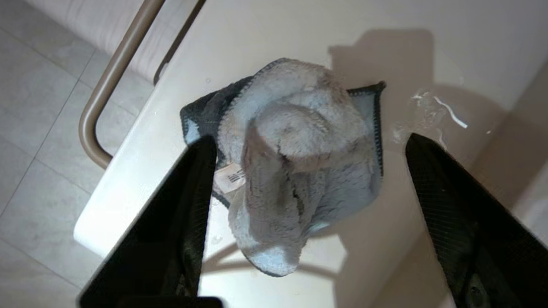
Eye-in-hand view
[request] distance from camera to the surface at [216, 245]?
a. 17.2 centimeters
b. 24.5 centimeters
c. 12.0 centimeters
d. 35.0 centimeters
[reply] b. 24.5 centimeters
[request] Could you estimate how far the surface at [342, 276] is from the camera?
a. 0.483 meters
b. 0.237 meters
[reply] b. 0.237 meters
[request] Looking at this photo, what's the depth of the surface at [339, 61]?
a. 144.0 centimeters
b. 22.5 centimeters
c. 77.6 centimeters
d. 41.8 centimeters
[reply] b. 22.5 centimeters
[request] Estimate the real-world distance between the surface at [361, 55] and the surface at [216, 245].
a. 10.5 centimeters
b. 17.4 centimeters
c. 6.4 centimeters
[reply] b. 17.4 centimeters
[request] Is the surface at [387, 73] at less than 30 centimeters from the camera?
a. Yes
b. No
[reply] a. Yes
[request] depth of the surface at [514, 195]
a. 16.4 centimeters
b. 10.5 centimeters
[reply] a. 16.4 centimeters
